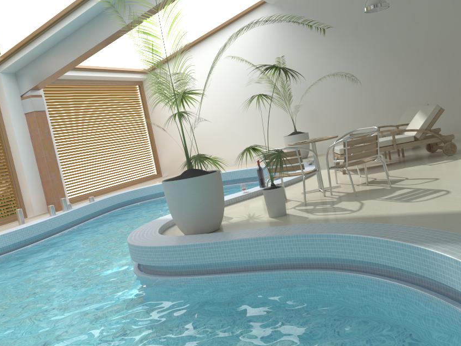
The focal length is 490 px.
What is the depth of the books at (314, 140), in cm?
664.6
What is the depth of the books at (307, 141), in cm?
668.6
